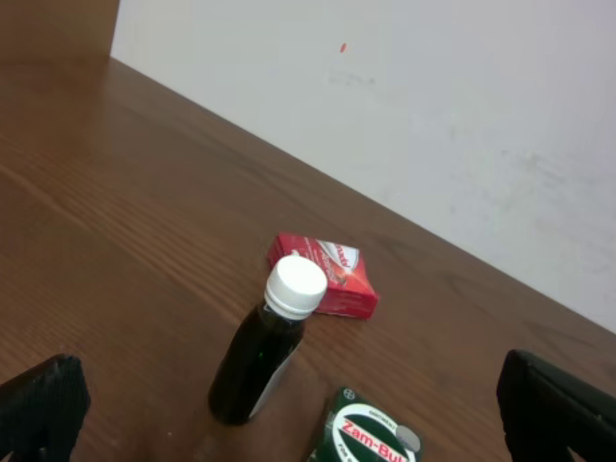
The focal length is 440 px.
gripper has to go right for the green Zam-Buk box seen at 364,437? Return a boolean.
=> true
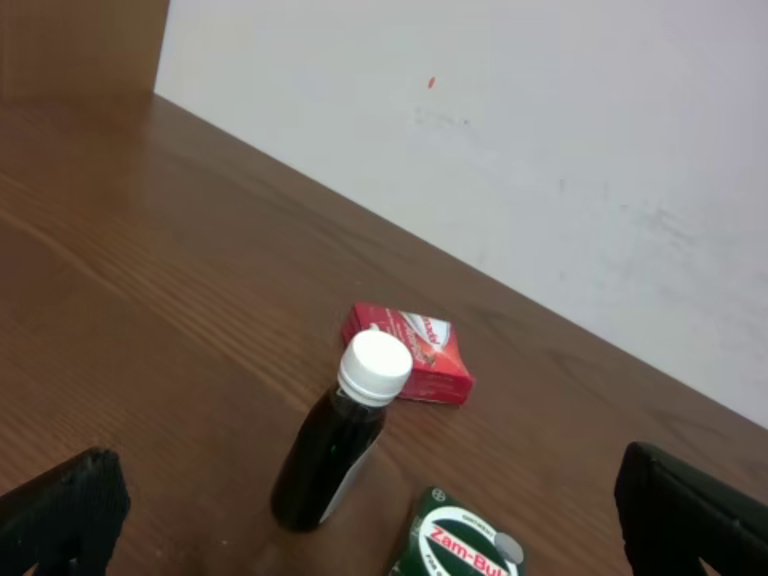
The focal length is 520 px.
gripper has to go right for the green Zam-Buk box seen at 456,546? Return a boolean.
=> true
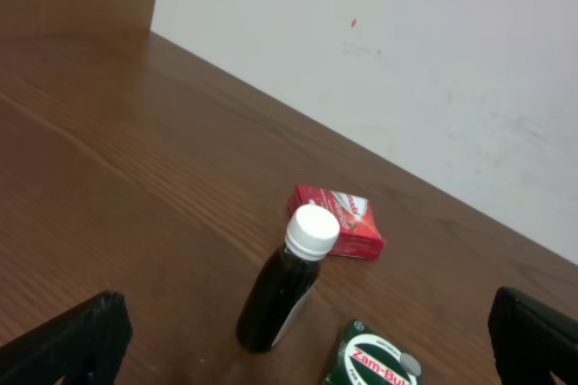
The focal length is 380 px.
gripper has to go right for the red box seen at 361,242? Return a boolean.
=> true
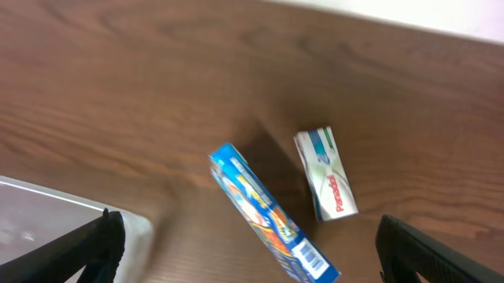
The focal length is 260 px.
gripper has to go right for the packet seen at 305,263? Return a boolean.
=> true
